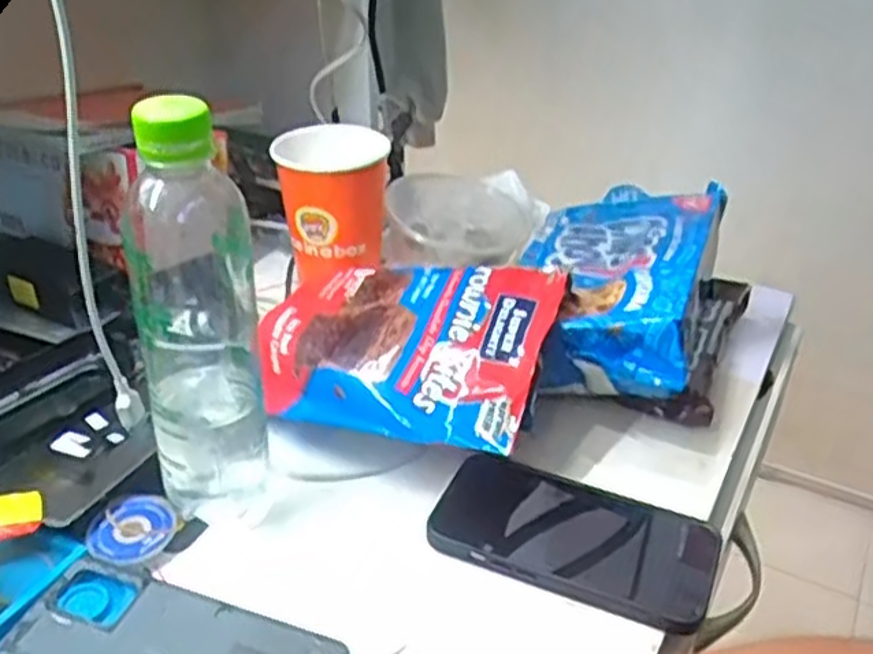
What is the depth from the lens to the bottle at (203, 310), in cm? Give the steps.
Opposite edges: (173, 95), (220, 508)
Real size across the line of sight ≈ 20.9 cm
Size in the image = √((220 − 173)² + (508 − 95)²) = 416 px
Focal length ≈ 870 px
Depth = focal length × real size / size in the image = 870 × 20.9 / 416 = 43.7 cm
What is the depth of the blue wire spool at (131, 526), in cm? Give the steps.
Opposite edges: (87, 530), (178, 530)
Real size across the line of sight ≈ 4.8 cm
Size in the image = 178 − 87 = 91 px
Depth = focal length × real size / size in the image = 870 × 4.8 / 91 = 45.9 cm
